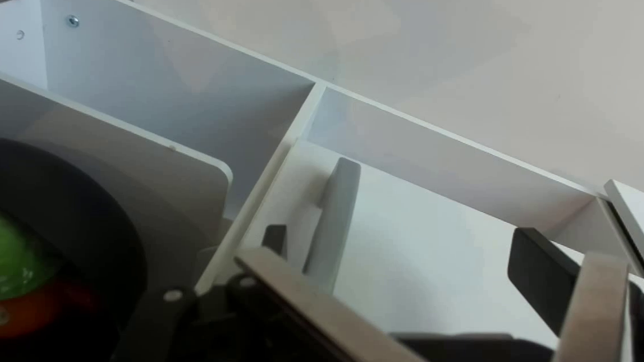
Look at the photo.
What depth does the camera see the dark pan at [107, 232] at?
A: 17.9 in
B: 8.6 in
B
What depth does the camera see the point at [135, 115] at?
A: 27.1 in
B: 15.5 in
C: 8.9 in
B
What depth does the camera see the point at [404, 161] at?
A: 7.6 in
B: 14.5 in
B
What depth does the camera see the point at [266, 151] at?
A: 29.9 in
B: 15.2 in
C: 21.3 in
B
What depth does the camera see the point at [639, 156] at?
A: 15.4 in
B: 27.6 in
C: 49.5 in
A
What depth does the camera see the point at [514, 248] at?
A: 3.2 in
B: 4.5 in
C: 6.3 in
D: 2.2 in
C
What's the distance from my viewpoint to the point at [462, 121]?
A: 49.8 in
B: 16.0 in
C: 28.2 in
D: 9.1 in
B
Find the depth of the point at [629, 52].
A: 9.0 in
B: 13.6 in
B
